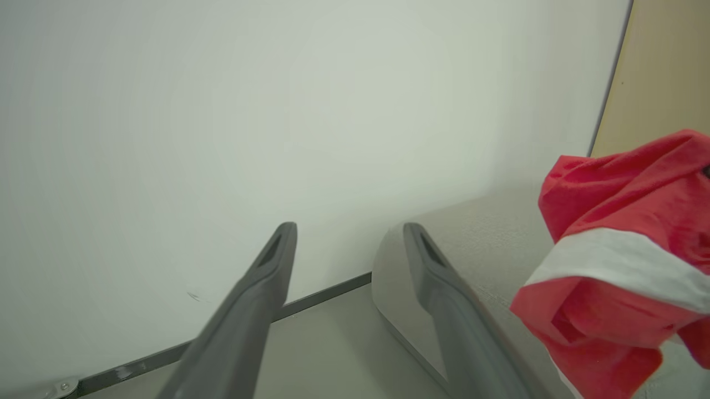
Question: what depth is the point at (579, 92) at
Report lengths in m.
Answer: 1.380 metres

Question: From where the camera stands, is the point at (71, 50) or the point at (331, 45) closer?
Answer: the point at (71, 50)

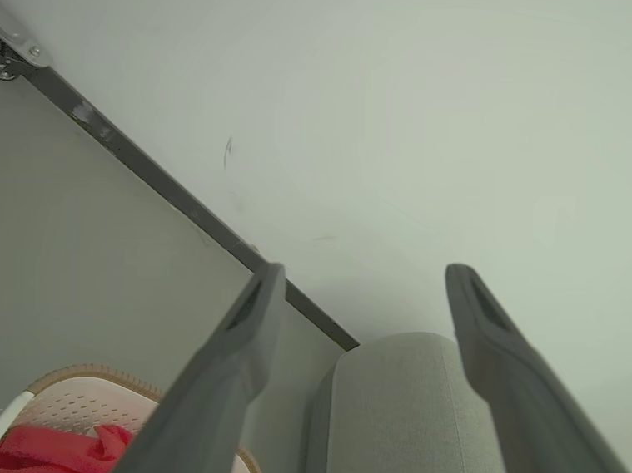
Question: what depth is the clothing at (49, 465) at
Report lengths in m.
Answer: 0.408 metres

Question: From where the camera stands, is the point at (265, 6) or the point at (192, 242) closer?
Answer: the point at (265, 6)

